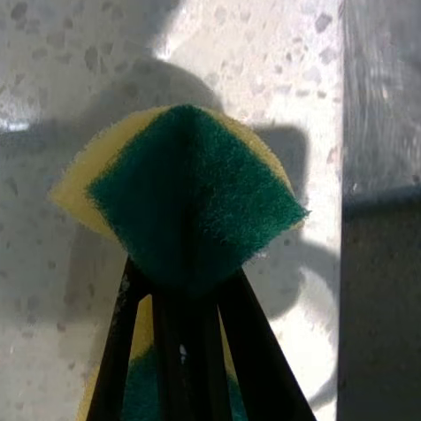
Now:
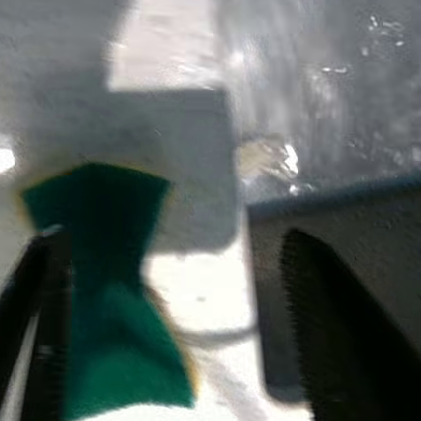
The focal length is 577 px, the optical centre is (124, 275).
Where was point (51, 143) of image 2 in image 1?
[100, 124]
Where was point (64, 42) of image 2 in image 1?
out of view
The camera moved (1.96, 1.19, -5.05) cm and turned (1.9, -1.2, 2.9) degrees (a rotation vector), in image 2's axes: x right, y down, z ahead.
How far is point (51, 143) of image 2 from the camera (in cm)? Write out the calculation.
In image 1: (100, 124)
Lens distortion: small
Without the rotation = (100, 124) rotated by (-1.9, 1.2, -2.9) degrees = (105, 145)
Disparity in x = 105 - 51 = 54 px
Pixels from centre = 105 - 124 = -19 px
Depth = (focal length * move right - pixels from centre * move ahead) / disparity = (577 * 1.96 - (-19) * (-5.05)) / 54 = (1130.92 - 95.95) / 54 = 1034.97 / 54 = 19.2 cm
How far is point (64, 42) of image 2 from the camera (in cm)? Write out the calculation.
In image 1: out of view, so can't triangulate
Estimated depth ~ 18.2 cm
